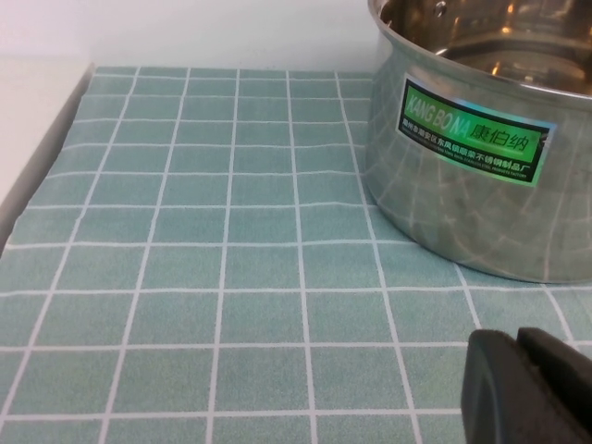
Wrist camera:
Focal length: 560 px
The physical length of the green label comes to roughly 84 millimeters.
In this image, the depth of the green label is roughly 296 millimeters.
